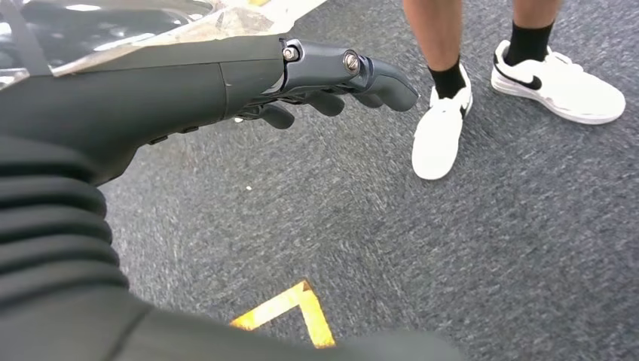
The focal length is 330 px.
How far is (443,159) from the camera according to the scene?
817mm
